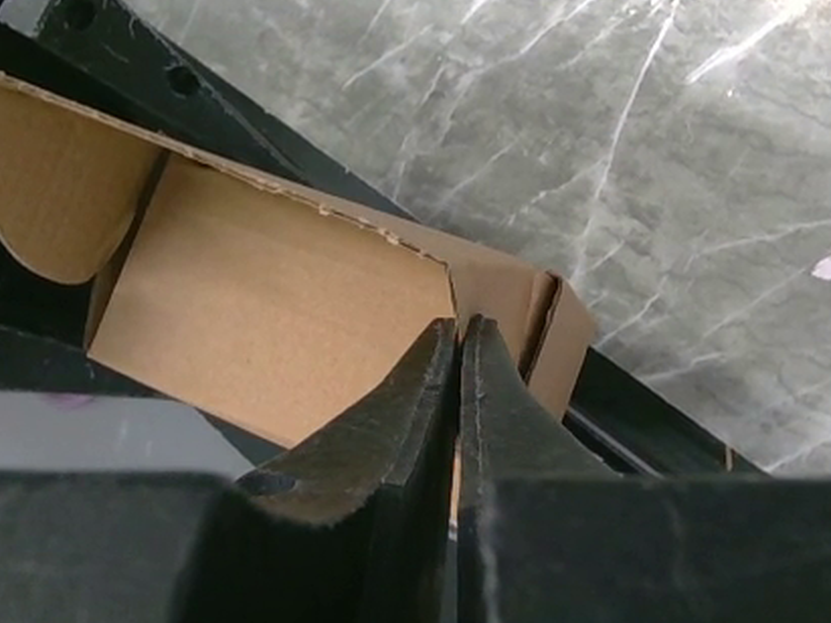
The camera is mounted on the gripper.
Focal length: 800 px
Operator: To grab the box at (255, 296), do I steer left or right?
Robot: Left
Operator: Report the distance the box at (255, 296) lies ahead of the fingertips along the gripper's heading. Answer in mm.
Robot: 31 mm
